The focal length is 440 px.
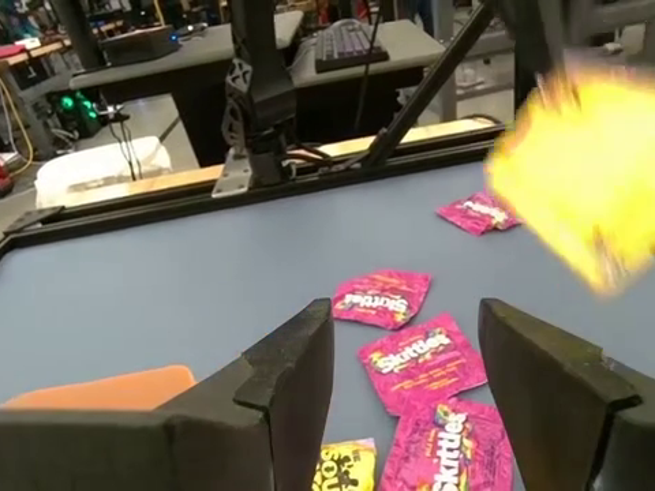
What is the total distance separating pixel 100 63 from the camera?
0.98m

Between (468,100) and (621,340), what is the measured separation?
2270 millimetres

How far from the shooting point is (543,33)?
0.614 ft

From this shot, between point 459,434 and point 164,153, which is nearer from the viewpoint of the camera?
point 459,434

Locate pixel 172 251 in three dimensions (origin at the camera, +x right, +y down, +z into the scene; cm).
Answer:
(-18.4, 0.8, 54.7)

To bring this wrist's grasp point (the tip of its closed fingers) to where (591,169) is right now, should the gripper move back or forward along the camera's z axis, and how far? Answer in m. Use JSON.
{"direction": "forward", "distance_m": 0.055}

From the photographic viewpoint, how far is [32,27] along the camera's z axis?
3.84 metres

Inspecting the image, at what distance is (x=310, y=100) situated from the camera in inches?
36.50

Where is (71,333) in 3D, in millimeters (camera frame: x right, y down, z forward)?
(-247, 86, 449)

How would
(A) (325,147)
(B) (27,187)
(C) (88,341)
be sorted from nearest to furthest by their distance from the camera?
1. (C) (88,341)
2. (A) (325,147)
3. (B) (27,187)

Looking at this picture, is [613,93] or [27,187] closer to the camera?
[613,93]

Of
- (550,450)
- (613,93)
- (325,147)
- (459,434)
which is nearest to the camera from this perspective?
(550,450)

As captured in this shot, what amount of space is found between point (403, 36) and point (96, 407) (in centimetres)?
106.3

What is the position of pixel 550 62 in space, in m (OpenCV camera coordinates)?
(0.099, -0.082, 0.188)

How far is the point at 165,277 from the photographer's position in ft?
1.65

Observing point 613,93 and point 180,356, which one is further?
point 180,356

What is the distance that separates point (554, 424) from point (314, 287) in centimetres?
36.5

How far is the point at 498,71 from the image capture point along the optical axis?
2.40m

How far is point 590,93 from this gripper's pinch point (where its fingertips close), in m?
0.14

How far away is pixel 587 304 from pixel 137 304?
1.384 ft

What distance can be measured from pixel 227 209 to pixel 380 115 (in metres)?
0.48

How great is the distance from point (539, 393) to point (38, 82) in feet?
15.79

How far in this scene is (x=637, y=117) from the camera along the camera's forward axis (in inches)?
6.31

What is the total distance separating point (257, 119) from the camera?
549mm

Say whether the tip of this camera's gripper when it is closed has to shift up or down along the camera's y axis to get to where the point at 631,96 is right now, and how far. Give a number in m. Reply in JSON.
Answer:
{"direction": "up", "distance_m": 0.080}

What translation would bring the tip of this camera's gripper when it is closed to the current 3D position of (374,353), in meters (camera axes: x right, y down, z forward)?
(0.017, 0.064, 0.230)

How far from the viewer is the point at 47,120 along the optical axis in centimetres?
389.1
